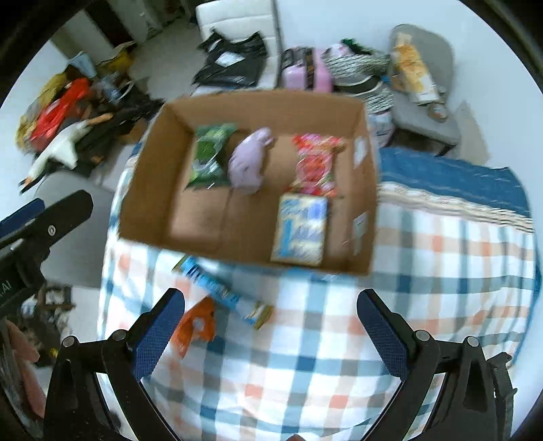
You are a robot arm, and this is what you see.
Q: How much extra distance from the camera does the point at (308, 77) have compared with the point at (249, 407)?
A: The point at (308, 77) is farther by 18.6 in.
Q: Give the 3D distance separating the point at (245, 51) and the point at (308, 77).
A: It comes to 13.9 in.
Q: How far away does the point at (360, 242) sit from the point where this was shot?
A: Roughly 8.8 in.
Q: please estimate depth for the point at (245, 51)
A: It's about 28.8 in away.
